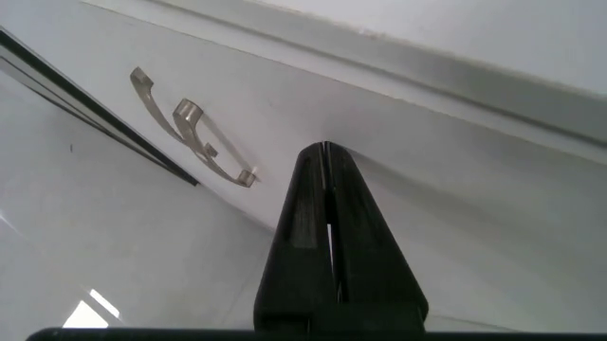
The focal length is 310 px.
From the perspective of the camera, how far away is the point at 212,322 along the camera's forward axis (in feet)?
2.70

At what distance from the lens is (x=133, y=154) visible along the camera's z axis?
1.11 metres

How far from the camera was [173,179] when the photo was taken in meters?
1.03
